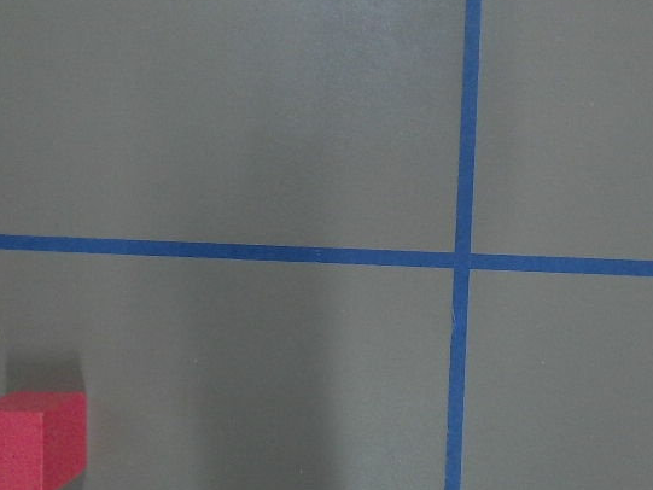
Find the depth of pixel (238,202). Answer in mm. 370 millimeters
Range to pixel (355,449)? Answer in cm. 36.3 centimeters
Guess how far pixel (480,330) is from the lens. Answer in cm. 35.8 centimeters
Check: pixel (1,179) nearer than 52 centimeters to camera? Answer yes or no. Yes
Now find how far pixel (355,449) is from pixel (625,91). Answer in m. 0.291 meters
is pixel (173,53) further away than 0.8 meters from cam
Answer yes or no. No
